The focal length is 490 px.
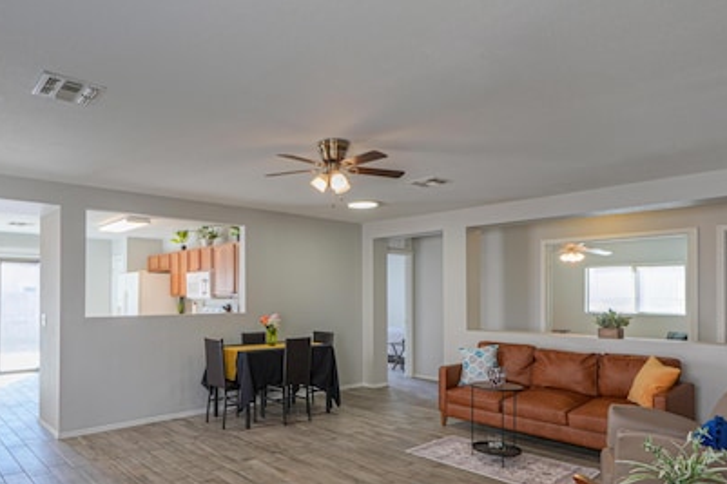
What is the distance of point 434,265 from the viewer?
863cm

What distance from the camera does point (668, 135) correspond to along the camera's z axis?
150 inches

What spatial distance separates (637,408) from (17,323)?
9.24 metres

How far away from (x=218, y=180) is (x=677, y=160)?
3.89 m

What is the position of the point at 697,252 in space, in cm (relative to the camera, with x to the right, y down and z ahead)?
(370, 17, 621)

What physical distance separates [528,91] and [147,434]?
4.43 m

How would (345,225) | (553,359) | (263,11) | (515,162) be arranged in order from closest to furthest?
(263,11) < (515,162) < (553,359) < (345,225)

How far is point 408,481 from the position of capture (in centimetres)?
368

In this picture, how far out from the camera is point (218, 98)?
2.79 m

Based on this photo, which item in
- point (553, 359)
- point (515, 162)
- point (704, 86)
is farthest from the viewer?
point (553, 359)

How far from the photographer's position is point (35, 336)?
27.3ft

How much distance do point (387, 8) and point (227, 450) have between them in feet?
12.4

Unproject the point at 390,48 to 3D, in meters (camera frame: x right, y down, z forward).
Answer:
(0.10, -0.86, 2.35)

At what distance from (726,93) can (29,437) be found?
6028 mm

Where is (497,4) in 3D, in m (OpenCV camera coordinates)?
(0.48, -0.89, 2.07)

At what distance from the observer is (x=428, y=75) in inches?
104

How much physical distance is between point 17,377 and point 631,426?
865 cm

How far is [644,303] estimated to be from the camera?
7.31 metres

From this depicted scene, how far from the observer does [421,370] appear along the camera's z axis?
853 centimetres

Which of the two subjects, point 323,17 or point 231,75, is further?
point 231,75

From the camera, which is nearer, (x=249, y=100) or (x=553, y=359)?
(x=249, y=100)

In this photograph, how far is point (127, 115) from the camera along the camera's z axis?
9.72ft

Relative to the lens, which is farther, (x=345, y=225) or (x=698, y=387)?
(x=345, y=225)
